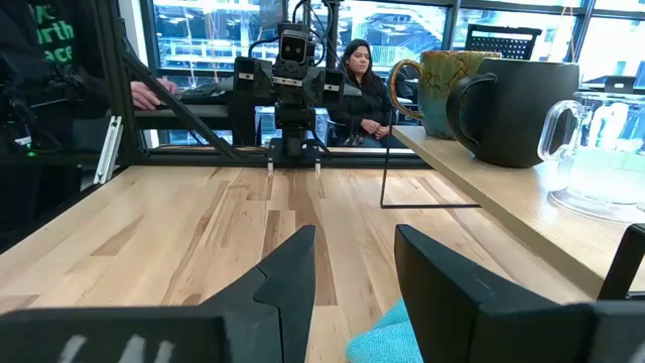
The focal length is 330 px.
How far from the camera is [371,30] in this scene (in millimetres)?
3524

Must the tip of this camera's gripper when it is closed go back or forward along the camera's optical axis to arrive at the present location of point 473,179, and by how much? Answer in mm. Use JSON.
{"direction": "forward", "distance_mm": 198}

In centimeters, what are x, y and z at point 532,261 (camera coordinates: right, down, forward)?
(28.4, 11.2, 45.0)

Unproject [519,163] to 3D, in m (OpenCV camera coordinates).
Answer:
(0.200, -0.018, 0.339)

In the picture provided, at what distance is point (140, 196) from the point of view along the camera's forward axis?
1.924 feet

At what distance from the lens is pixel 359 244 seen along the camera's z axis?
1.546 ft

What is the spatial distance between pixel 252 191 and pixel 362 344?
0.399 meters

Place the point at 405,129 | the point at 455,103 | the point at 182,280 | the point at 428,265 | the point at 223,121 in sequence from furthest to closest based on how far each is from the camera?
1. the point at 223,121
2. the point at 405,129
3. the point at 182,280
4. the point at 455,103
5. the point at 428,265

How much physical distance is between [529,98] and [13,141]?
962 millimetres

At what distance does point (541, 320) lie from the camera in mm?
44

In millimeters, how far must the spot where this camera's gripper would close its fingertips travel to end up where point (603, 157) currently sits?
240

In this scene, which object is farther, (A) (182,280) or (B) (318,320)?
(A) (182,280)

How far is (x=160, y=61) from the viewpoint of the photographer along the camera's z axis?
340.3cm

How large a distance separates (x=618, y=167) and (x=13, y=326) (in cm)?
32.6

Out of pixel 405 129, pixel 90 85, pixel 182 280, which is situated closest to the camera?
pixel 182 280

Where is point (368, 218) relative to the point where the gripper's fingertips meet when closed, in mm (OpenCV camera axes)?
(56, 44, 442)

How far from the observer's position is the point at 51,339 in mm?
34

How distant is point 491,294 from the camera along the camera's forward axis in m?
0.061

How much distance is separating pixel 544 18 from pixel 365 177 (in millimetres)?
4124

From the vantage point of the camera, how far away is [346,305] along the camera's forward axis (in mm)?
355

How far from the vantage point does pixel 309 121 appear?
28.31 inches

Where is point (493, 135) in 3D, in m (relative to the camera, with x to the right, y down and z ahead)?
(0.169, -0.047, 0.332)

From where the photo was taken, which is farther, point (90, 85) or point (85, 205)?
point (90, 85)

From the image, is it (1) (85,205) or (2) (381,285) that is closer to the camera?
(2) (381,285)

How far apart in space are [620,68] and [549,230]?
4.797 metres

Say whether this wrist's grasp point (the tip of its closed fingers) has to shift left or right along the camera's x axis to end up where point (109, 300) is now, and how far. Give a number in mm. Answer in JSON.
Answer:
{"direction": "left", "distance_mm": 242}

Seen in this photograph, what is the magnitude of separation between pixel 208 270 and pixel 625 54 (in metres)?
4.923
